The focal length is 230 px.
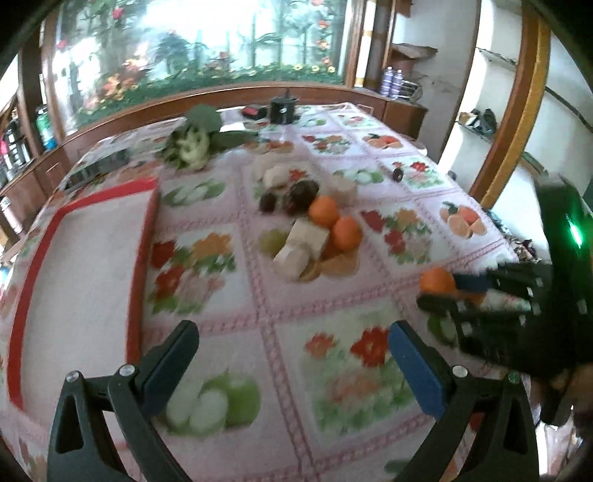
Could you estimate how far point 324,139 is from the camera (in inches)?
16.09

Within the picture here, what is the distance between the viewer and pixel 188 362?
9.1cm

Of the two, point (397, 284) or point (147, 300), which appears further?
point (397, 284)

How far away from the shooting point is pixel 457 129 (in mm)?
875

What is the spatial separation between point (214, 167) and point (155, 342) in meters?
0.259

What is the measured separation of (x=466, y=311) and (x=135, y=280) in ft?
0.826

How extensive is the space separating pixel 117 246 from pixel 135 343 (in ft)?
0.443

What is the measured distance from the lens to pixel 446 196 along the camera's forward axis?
0.303 meters

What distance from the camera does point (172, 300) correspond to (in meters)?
0.177

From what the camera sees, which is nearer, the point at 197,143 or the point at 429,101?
the point at 197,143

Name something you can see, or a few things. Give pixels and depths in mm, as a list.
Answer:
- orange (437, 279): 164 mm
- red-rimmed tray (142, 255): 178 mm

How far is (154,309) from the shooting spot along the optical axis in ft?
0.555

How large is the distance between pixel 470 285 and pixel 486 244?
0.150 metres

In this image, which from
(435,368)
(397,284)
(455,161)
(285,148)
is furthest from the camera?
(455,161)

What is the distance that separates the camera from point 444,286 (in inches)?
6.36

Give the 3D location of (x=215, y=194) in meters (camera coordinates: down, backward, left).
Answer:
(-0.078, -0.271, 0.099)

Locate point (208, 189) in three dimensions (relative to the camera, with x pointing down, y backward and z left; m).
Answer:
(-0.087, -0.277, 0.111)

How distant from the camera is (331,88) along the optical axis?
1076mm
